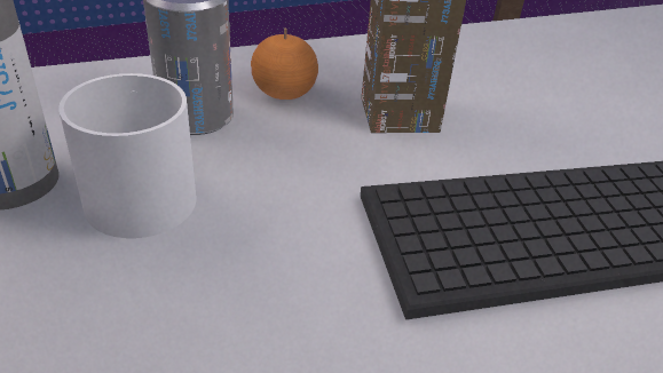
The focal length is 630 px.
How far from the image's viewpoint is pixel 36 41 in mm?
2553

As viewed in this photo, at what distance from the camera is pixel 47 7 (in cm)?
257.0

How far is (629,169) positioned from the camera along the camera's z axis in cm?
53.9

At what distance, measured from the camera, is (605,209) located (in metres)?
0.49

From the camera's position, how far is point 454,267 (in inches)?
17.13

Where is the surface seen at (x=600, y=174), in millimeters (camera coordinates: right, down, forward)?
(235, -10, 531)

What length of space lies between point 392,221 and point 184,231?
0.15 m

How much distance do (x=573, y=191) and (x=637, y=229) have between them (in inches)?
2.33

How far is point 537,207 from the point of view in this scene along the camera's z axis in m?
0.49

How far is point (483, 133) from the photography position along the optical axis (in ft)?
1.98

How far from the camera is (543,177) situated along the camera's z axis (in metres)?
0.52

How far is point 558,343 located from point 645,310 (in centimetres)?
8.0

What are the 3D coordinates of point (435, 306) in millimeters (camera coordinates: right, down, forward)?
(69, 79, 412)

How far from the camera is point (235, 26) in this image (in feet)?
9.13

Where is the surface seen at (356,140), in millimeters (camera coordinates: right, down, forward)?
(24, -43, 579)
